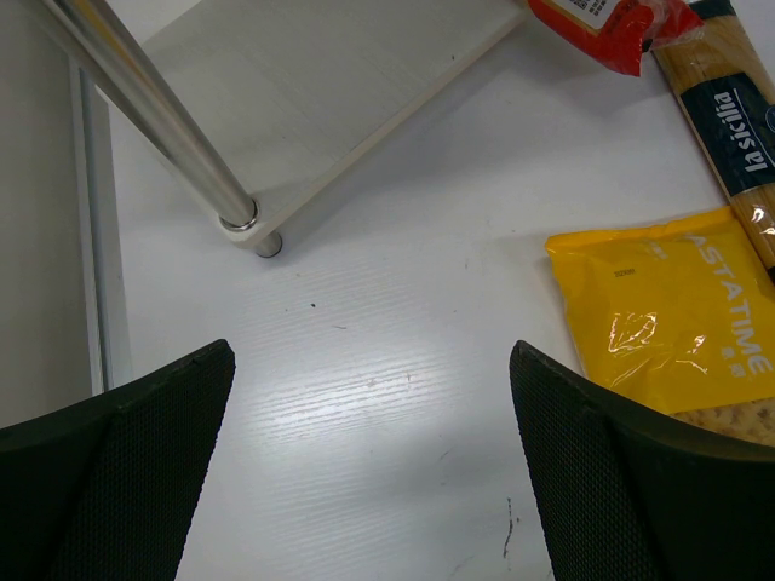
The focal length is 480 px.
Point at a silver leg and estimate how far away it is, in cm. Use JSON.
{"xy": [90, 30], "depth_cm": 17.3}
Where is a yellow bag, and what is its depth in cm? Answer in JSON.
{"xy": [671, 301], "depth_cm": 32.7}
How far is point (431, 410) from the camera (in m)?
0.367
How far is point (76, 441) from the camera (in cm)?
7.6
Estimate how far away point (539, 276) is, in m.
0.390
